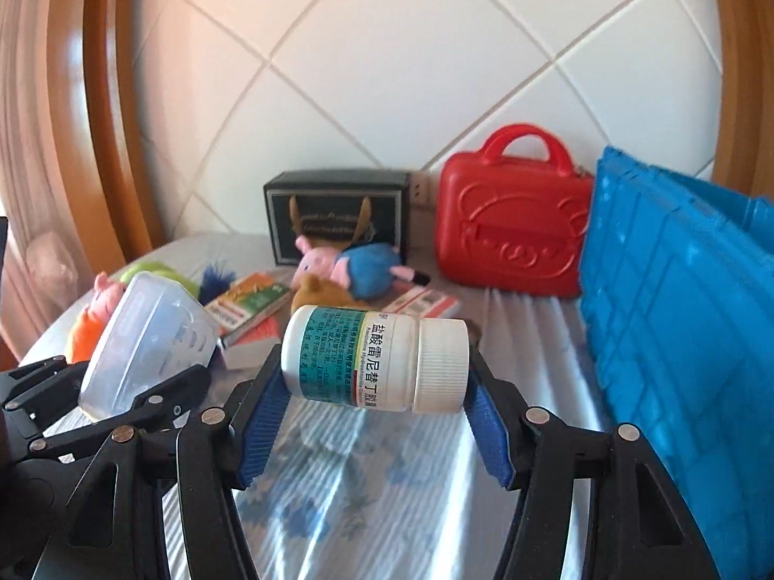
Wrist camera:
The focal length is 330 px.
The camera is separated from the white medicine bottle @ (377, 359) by 0.087 meters.
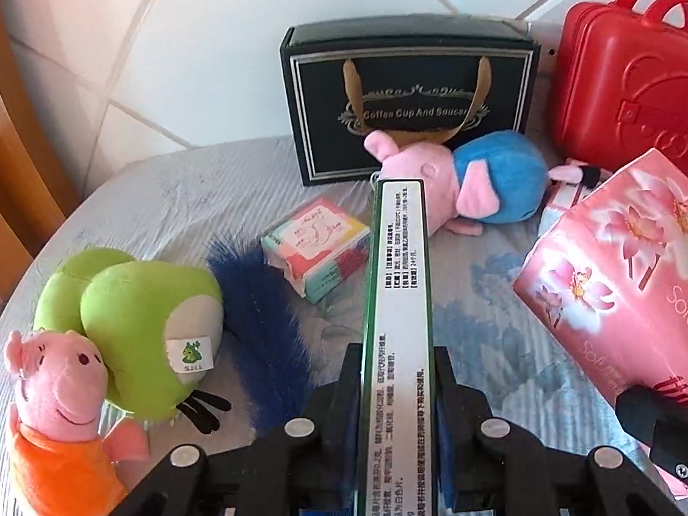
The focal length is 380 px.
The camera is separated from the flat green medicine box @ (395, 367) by 0.105 meters.
